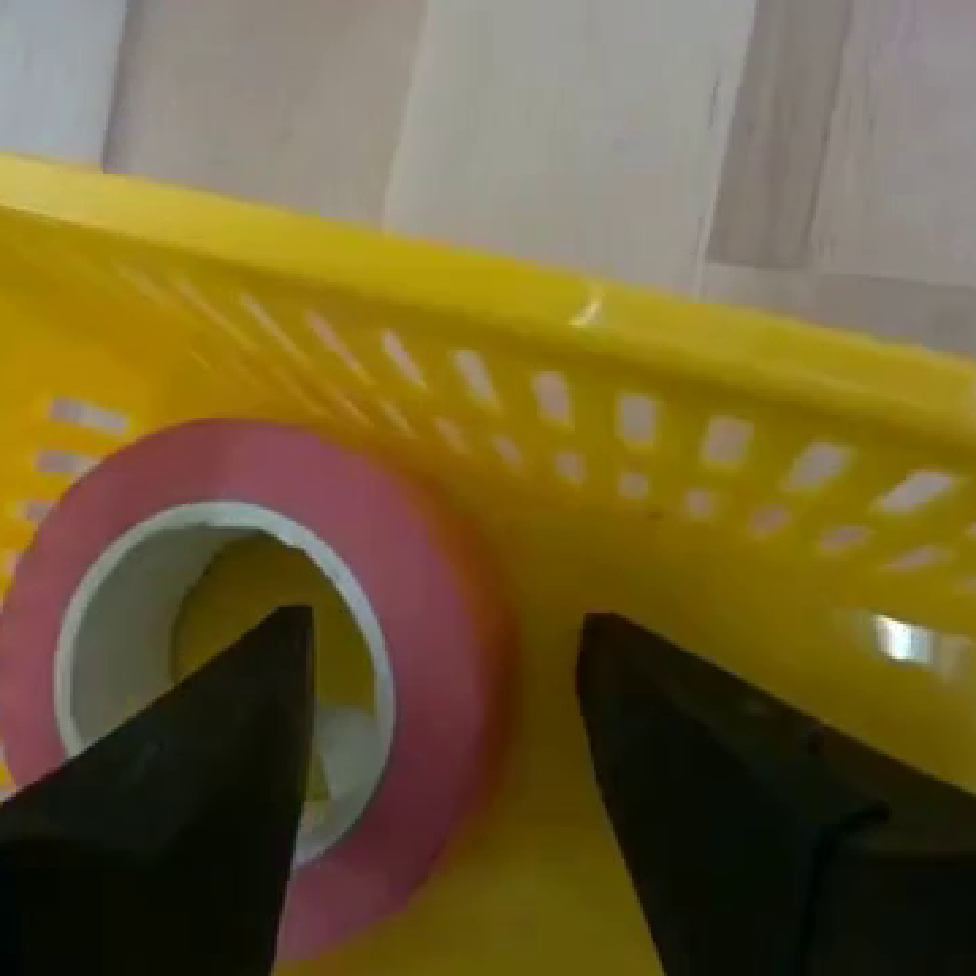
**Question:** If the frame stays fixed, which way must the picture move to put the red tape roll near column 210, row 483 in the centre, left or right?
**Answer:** right

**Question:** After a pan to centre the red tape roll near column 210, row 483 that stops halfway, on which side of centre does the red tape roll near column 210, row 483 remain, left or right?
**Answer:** left

